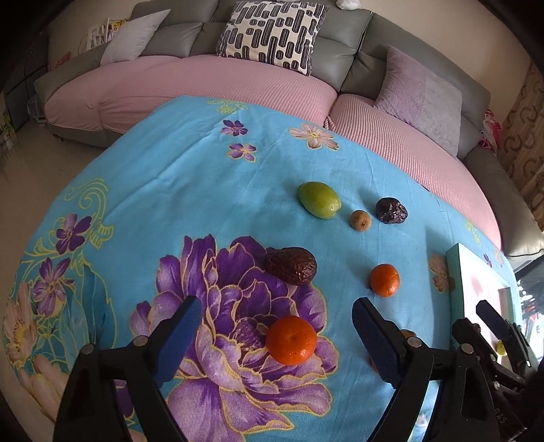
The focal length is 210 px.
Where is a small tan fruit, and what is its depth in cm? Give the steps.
Position in the image: (361, 220)
Endpoints: (358, 231), (363, 210)
Apparent span = sqrt((363 - 358)**2 + (231 - 210)**2) = 22 px
True span ~ 2.5 cm
Depth = focal length * true span / apparent span = 210 * 2.5 / 22 = 23.9 cm
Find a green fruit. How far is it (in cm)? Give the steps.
Position in the image: (319, 199)
Endpoints: (303, 183), (335, 215)
Apparent span = sqrt((335 - 303)**2 + (215 - 183)**2) = 45 px
True span ~ 5.0 cm
Depth = focal length * true span / apparent span = 210 * 5.0 / 45 = 23.3 cm
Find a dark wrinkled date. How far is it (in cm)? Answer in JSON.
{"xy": [390, 211], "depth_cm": 23.7}
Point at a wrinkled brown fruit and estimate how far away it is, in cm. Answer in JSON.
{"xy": [291, 265], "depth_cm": 16.5}
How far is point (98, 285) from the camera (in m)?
0.132
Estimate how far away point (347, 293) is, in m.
0.190
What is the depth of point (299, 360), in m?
0.134
